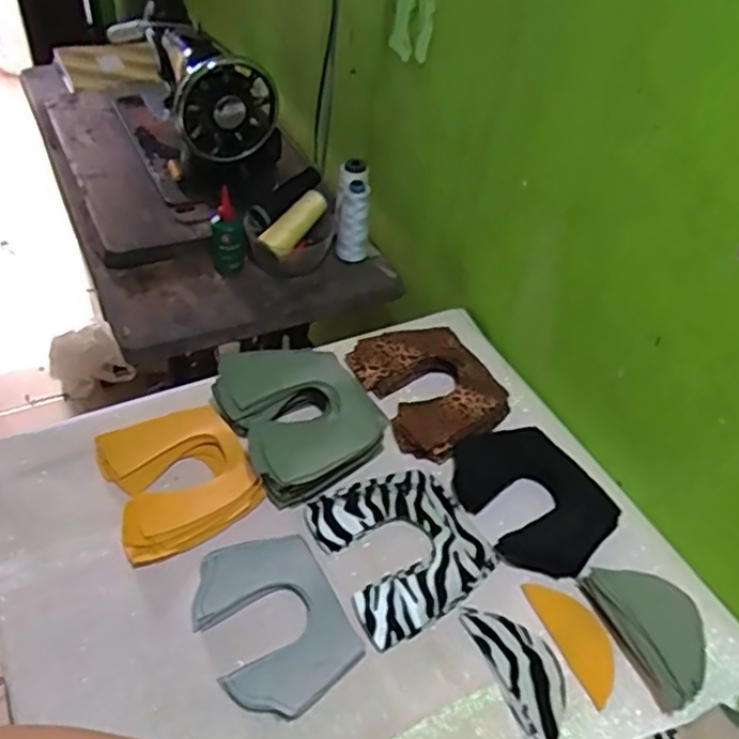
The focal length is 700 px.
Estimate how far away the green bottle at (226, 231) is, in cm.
93.4
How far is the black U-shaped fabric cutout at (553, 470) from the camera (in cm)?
69.9
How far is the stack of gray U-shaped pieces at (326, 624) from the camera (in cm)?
59.9
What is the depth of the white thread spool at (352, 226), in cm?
95.9
